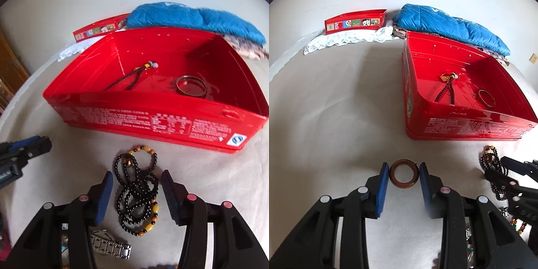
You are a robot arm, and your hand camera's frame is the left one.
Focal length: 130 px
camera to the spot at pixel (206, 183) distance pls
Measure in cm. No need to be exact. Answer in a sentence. In this image, the depth of the spot at pixel (206, 183) is roughly 10 centimeters.
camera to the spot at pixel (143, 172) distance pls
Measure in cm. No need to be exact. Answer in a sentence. In this image, the depth of the spot at pixel (143, 172) is roughly 12 centimeters.
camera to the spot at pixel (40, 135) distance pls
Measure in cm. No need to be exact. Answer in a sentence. In this image, the depth of the spot at pixel (40, 135) is roughly 19 centimeters.
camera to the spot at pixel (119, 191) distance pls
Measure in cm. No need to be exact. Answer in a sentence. In this image, the depth of the spot at pixel (119, 191) is roughly 12 centimeters.
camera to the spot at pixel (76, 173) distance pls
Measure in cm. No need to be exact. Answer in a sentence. In this image, the depth of the spot at pixel (76, 173) is roughly 14 centimeters.
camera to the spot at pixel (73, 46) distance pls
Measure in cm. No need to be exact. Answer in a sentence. In this image, the depth of the spot at pixel (73, 46) is roughly 40 centimeters.
